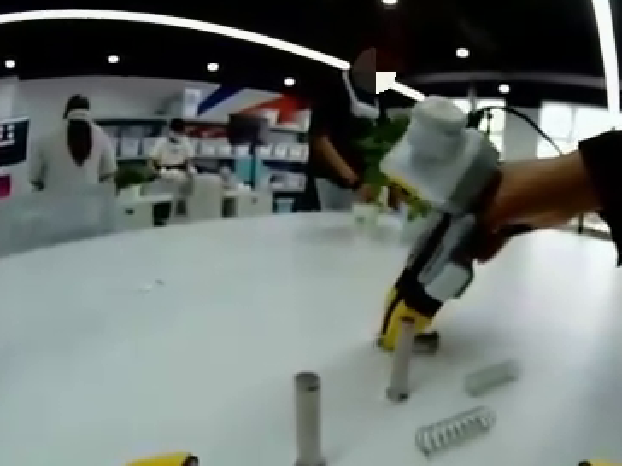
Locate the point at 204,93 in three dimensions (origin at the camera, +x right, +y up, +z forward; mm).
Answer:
(-1457, 1827, 4354)

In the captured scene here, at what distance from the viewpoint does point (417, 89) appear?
5024mm

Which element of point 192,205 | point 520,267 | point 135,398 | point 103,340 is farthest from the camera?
point 192,205

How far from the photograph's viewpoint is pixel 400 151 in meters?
0.26

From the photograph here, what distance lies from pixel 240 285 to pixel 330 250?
29.5 cm

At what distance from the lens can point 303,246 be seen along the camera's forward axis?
0.79m

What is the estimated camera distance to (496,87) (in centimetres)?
432.5

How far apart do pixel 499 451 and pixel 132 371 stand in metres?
0.28

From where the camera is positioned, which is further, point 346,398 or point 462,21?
point 462,21

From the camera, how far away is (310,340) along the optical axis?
1.065 feet

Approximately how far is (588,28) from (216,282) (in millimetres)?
3757

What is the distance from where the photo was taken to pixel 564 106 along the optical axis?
148.78 inches

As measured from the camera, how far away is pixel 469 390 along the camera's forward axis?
0.23 meters

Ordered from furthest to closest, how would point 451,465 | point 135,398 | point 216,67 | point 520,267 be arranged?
point 216,67
point 520,267
point 135,398
point 451,465

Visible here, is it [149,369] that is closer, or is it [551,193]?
[551,193]

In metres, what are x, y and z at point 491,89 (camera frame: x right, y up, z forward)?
(2.396, 2.159, 4.431)

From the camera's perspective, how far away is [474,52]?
3613 millimetres

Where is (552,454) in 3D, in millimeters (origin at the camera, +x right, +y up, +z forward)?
(138, -130, 148)

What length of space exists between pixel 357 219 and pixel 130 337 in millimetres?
672

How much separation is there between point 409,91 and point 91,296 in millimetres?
5325

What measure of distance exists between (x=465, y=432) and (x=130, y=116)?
457.3cm

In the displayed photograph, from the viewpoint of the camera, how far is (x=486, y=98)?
457.6 cm

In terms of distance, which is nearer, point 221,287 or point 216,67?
point 221,287
